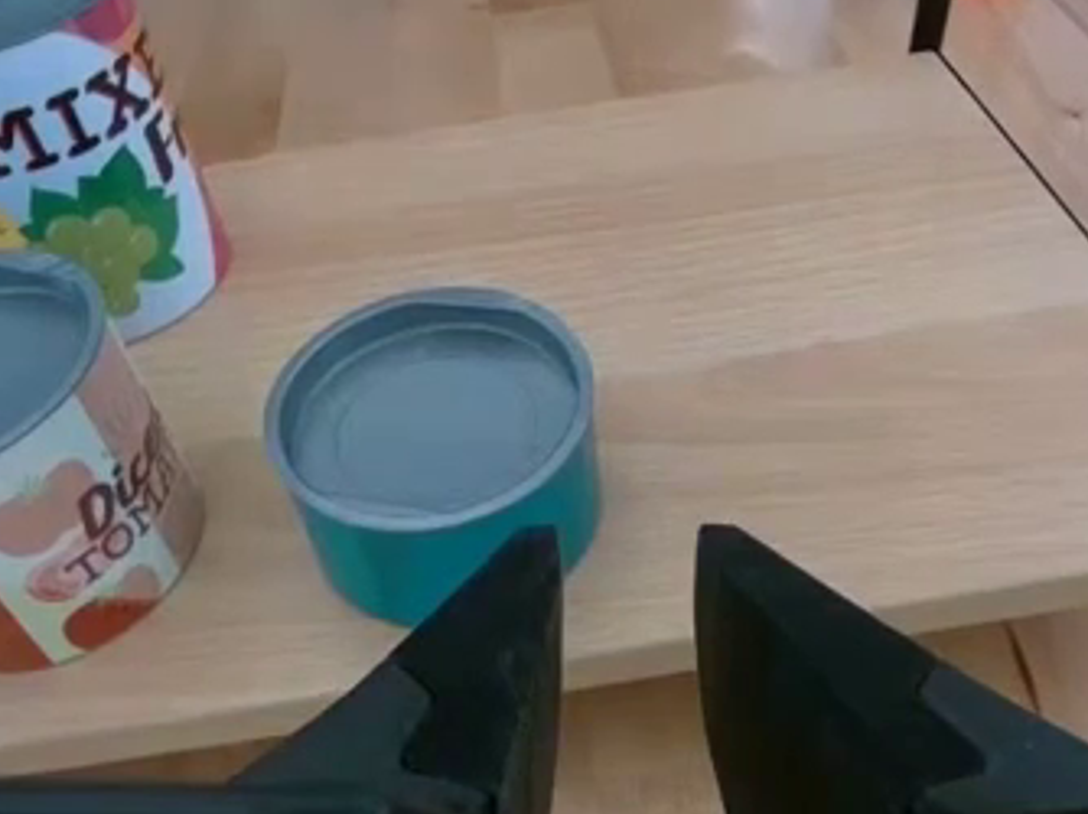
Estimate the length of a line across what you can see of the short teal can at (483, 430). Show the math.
True size ≈ 5.9 cm
Endpoints: (296, 502), (594, 388)
Apparent size = √((594 − 296)² + (502 − 388)²) = 319 px
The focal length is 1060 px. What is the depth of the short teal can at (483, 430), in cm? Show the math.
Distance = focal length × true size / apparent size = 1060 × 5.9 / 319 = 19.6 cm
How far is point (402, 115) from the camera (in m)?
0.43
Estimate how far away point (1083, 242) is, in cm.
26.6
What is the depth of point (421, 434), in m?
0.21
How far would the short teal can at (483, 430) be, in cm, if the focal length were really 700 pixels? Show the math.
Distance = focal length × true size / apparent size = 700 × 5.9 / 319 = 12.9 cm
